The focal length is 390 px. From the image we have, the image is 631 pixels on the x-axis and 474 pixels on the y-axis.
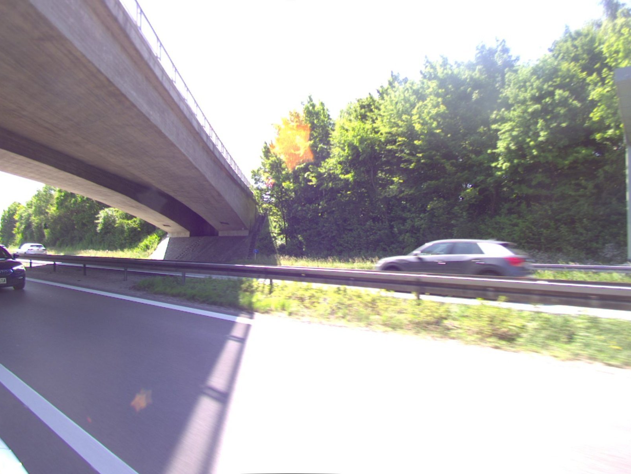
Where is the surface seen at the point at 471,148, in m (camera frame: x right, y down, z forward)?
(12.41, -6.85, 32.18)

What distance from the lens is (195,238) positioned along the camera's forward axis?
54203 millimetres

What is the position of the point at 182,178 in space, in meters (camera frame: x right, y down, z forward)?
(-8.74, -3.73, 25.22)

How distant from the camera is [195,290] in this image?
9869mm

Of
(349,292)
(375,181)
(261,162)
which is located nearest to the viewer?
(349,292)

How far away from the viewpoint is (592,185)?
75.6 ft

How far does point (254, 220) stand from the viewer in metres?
53.1

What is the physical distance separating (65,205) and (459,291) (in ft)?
267

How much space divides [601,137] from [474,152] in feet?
26.8

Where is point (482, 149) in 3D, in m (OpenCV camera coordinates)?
(11.99, -6.08, 29.03)

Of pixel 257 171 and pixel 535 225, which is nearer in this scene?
pixel 535 225

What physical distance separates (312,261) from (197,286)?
970 inches

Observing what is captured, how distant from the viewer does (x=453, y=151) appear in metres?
27.8

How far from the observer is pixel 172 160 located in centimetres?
2080

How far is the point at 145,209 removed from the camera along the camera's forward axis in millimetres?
41092

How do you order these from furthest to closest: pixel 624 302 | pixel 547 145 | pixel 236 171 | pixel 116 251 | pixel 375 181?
pixel 116 251
pixel 236 171
pixel 375 181
pixel 547 145
pixel 624 302

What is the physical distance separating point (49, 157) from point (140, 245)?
3536 cm

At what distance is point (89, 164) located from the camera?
1078 inches

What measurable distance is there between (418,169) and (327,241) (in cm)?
1006

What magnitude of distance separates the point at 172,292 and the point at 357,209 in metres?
25.9

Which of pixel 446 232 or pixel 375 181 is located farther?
pixel 375 181

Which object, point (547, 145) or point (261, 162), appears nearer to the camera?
point (547, 145)

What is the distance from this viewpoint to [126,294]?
35.4 ft
